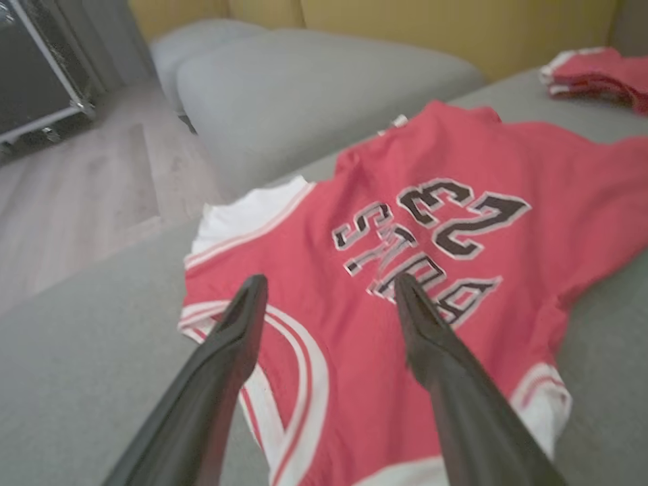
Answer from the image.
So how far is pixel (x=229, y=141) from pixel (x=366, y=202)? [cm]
Roughly 48.5 cm in a straight line.
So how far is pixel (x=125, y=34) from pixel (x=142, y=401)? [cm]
Roughly 355.8 cm in a straight line.
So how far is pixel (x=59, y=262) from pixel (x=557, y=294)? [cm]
Roughly 135.1 cm in a straight line.
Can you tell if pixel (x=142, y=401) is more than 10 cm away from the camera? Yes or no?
yes
